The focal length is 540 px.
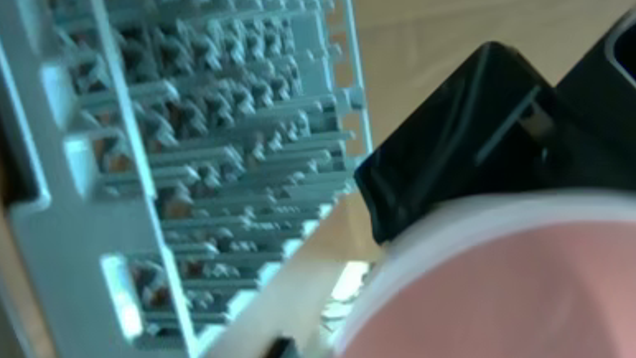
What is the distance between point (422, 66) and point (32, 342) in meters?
0.674

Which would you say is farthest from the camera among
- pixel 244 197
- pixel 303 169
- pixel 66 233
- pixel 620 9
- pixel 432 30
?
pixel 432 30

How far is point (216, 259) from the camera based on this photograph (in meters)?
0.482

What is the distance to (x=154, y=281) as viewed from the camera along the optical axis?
1.045 feet

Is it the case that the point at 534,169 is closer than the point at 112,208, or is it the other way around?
the point at 534,169

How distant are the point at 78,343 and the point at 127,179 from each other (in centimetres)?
12.3

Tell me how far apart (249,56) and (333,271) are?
40.2 centimetres

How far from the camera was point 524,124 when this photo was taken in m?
0.168

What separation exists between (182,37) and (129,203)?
0.226 metres

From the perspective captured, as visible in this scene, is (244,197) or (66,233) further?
(244,197)

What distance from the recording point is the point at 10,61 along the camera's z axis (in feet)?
0.947

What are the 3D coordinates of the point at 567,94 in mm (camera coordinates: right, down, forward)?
(79, -26, 170)

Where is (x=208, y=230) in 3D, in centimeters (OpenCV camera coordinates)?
(-9.4, 4.5, 46.0)

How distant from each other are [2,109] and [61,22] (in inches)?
2.66

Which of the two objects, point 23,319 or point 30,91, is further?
point 23,319

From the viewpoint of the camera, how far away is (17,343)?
0.990 feet

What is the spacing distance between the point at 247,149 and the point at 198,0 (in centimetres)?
15.3

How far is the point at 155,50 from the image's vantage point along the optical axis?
0.447m

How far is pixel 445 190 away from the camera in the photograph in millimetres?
172

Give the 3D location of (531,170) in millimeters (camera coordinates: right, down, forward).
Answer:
(69, -2, 172)

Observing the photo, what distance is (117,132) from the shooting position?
287mm

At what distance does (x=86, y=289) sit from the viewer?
1.049 feet

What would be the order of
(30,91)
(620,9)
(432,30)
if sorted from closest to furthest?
(30,91) < (620,9) < (432,30)
